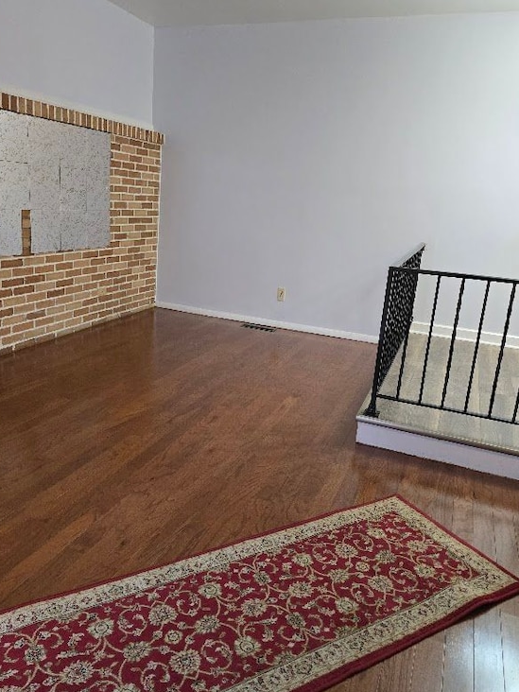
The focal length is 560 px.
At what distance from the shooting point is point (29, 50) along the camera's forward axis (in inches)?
149

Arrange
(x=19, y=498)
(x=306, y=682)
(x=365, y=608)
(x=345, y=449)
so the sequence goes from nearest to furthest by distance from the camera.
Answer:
1. (x=306, y=682)
2. (x=365, y=608)
3. (x=19, y=498)
4. (x=345, y=449)

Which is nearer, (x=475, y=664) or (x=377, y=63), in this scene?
(x=475, y=664)

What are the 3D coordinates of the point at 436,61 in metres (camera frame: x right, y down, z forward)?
(1.39, -2.24, 4.38)

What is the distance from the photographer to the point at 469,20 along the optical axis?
13.9ft

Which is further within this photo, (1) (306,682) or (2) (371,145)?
(2) (371,145)

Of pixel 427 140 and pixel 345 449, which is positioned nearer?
pixel 345 449

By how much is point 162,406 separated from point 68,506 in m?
1.07

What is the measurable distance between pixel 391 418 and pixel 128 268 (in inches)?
125

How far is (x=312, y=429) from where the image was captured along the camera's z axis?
3088 millimetres

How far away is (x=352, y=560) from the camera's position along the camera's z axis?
202cm

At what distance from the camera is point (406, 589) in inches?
74.7

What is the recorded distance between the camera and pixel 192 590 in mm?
1809

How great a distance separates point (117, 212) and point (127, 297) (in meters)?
0.81

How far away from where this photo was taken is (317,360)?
4341mm

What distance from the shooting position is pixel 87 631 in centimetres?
161

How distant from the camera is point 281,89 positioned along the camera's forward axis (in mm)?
4850

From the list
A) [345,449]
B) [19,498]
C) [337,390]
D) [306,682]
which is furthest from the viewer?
[337,390]

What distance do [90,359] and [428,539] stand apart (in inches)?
104

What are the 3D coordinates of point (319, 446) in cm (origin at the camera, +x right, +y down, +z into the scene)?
(30, 51, 290)

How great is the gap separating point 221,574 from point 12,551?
0.72m

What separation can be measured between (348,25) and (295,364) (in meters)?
2.82

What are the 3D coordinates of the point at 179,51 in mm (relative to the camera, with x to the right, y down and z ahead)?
(-746, -2732, 5110)
